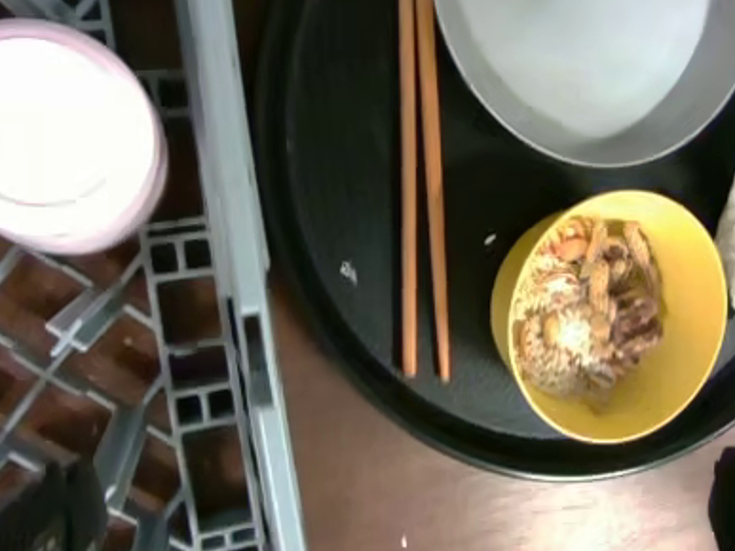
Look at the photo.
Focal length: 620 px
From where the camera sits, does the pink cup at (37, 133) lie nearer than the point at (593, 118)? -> yes
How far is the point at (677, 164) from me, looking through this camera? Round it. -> Roughly 33 centimetres.
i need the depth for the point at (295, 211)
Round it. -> 29 centimetres, roughly.
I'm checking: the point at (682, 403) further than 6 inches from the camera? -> yes
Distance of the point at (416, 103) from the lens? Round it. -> Roughly 29 centimetres from the viewpoint.
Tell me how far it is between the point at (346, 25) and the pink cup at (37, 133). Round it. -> It's about 16 centimetres.
